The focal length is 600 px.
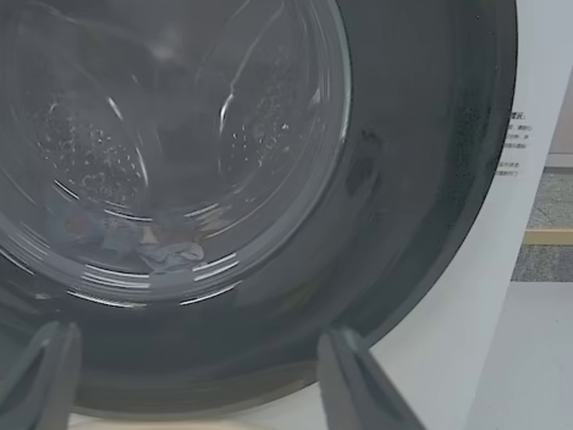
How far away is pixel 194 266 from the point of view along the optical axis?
1.638 ft

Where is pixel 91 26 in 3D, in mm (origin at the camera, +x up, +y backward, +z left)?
(133, -427, 139)

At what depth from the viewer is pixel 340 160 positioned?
1.447 ft

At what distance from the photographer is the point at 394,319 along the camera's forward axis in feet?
1.50

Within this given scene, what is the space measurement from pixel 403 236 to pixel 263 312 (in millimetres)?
120

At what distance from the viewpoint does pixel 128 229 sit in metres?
0.50

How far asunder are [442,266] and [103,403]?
0.28 m

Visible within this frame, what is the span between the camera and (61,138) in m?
0.47

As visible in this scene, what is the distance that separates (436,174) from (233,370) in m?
0.21

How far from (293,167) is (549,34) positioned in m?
0.19

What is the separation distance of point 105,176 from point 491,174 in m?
0.29

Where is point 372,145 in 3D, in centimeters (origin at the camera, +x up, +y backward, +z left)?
(4.5, -42.6, -5.6)

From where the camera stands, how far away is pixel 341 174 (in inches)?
17.52

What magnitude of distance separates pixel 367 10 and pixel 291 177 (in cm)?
12.7

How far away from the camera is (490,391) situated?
2.994ft

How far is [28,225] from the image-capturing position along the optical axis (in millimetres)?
490

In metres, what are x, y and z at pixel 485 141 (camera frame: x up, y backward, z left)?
(0.046, -0.411, -0.126)

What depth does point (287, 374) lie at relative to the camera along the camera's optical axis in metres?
0.47
